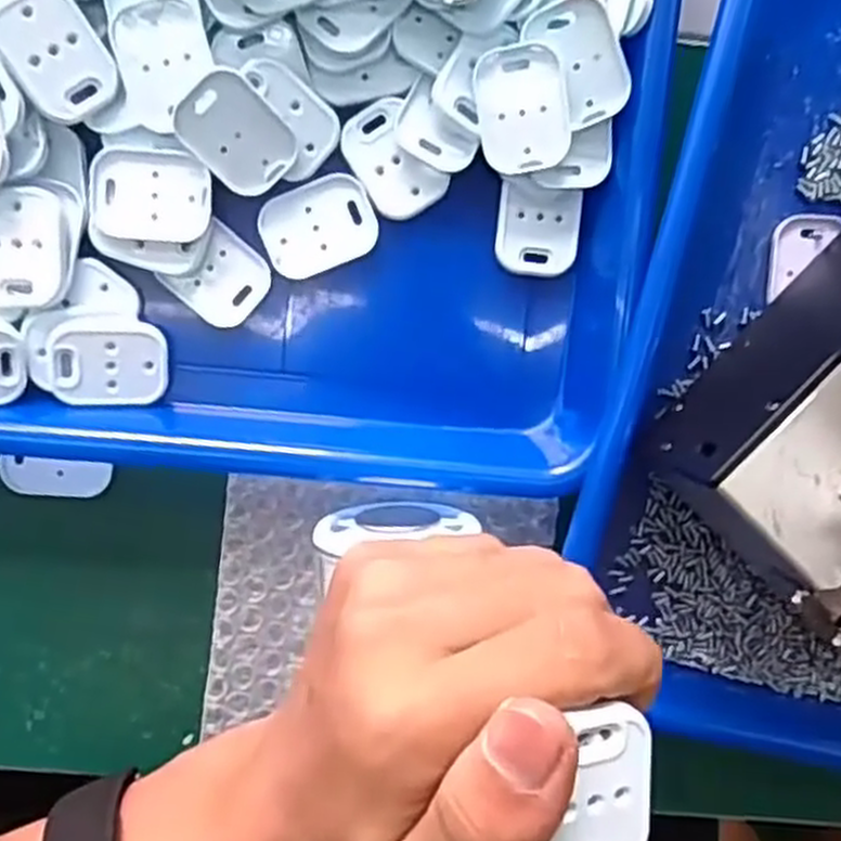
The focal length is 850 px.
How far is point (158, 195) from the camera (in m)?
0.289
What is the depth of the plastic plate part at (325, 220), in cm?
30.4
